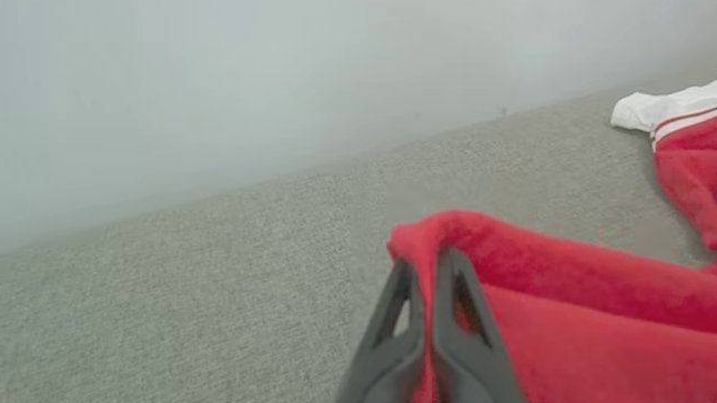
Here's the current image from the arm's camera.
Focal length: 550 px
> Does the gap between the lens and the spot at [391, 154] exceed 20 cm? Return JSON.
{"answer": true}
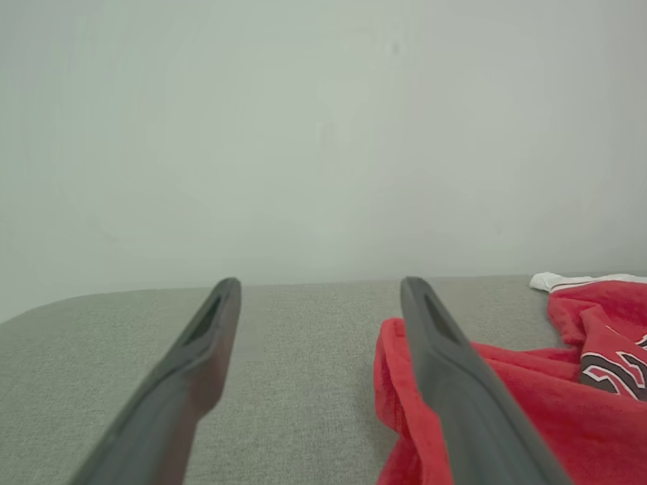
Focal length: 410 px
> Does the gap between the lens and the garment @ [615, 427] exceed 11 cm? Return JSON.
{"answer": true}
